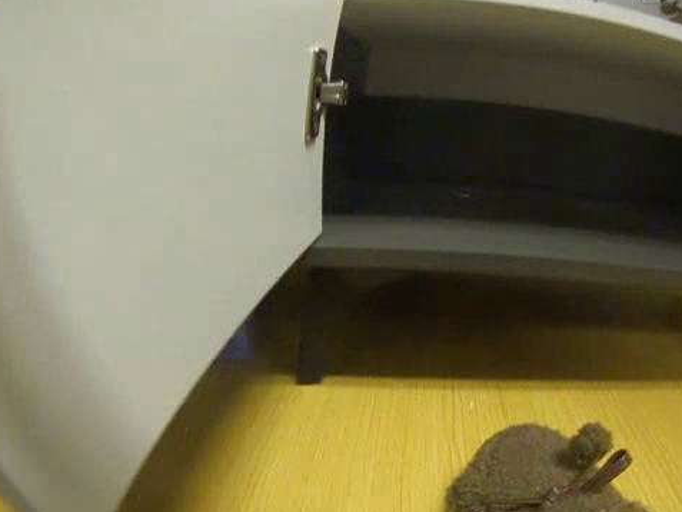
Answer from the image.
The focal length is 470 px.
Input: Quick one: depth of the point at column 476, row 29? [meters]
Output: 0.341 m from the camera.
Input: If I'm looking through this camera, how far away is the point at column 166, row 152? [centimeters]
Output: Around 12.5 cm.
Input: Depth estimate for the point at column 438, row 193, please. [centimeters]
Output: It's roughly 45.2 cm from the lens.
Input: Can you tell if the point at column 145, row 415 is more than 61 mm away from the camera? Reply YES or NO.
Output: YES.
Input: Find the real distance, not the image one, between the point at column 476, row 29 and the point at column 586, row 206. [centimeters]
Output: roughly 23.9 cm
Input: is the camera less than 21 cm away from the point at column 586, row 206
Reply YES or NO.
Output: NO.
